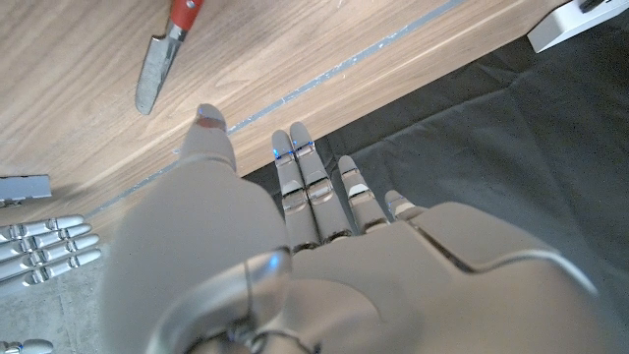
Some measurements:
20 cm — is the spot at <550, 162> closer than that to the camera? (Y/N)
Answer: N
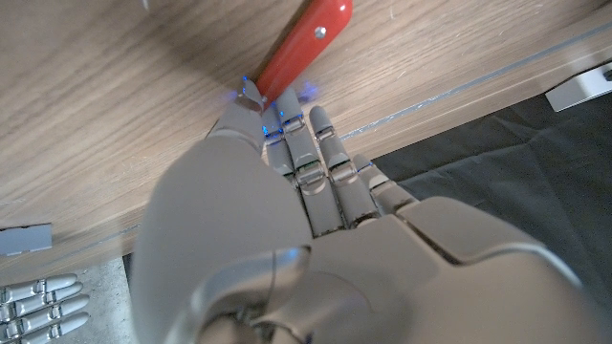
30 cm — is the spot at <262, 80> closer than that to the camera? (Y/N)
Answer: Y
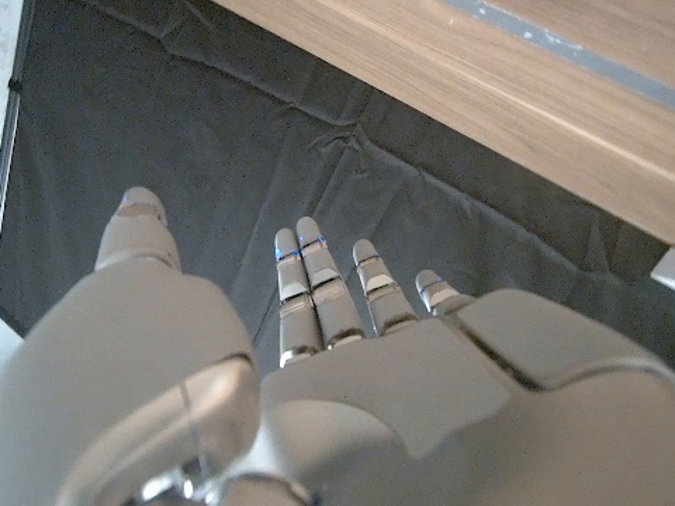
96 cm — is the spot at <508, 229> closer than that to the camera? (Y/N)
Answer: Y
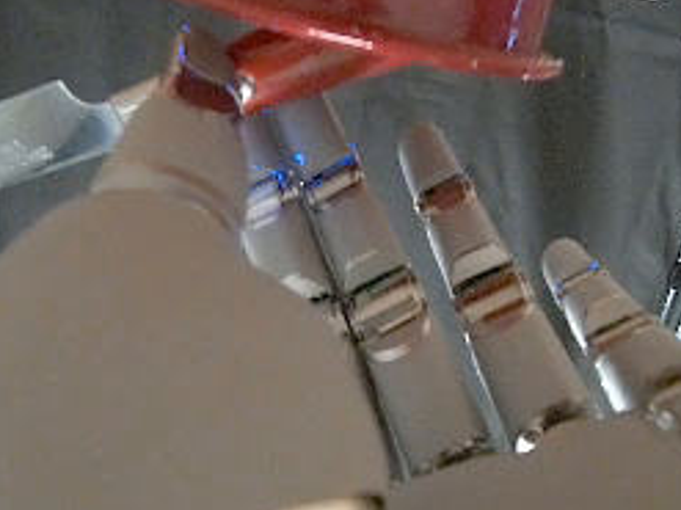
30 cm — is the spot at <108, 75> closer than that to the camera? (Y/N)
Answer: N
